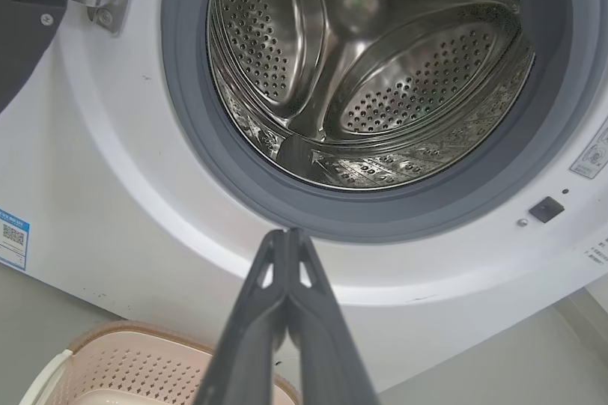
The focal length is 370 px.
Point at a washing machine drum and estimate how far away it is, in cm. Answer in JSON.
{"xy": [383, 81], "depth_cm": 67.7}
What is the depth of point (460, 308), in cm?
41.3
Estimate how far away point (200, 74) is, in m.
0.328
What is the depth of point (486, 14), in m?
0.587
